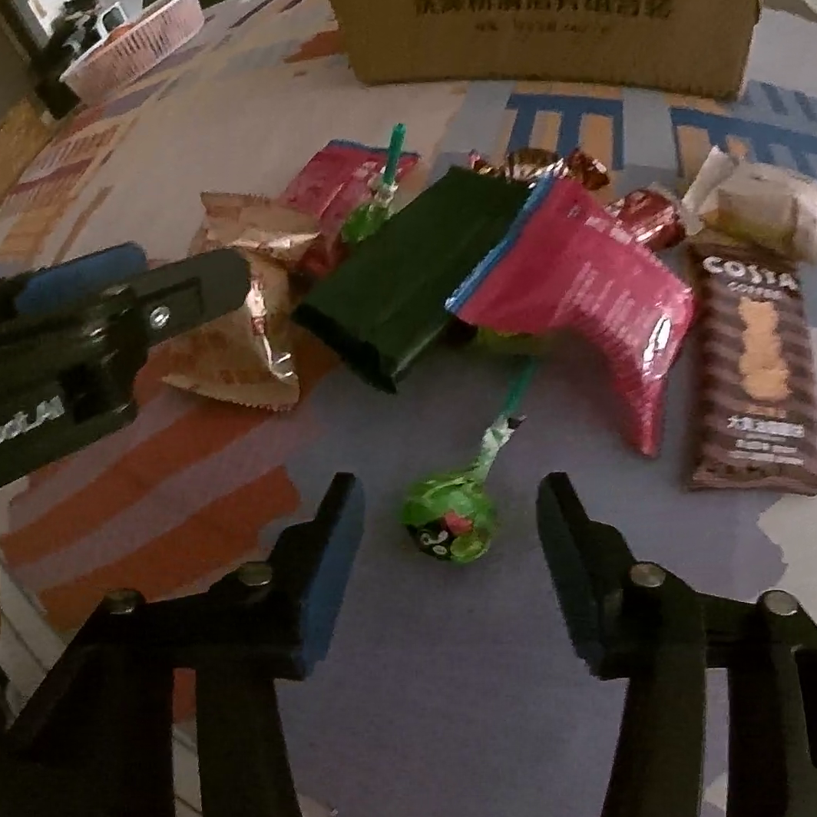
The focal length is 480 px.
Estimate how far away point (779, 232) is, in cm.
14.1
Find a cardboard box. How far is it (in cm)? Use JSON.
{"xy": [581, 2], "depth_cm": 18.0}
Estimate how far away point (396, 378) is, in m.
0.133
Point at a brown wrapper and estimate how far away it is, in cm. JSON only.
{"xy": [760, 436], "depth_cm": 11.6}
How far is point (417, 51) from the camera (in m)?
0.234
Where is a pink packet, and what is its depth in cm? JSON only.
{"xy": [568, 266], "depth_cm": 12.1}
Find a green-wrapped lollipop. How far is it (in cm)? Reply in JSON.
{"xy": [449, 516], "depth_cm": 11.2}
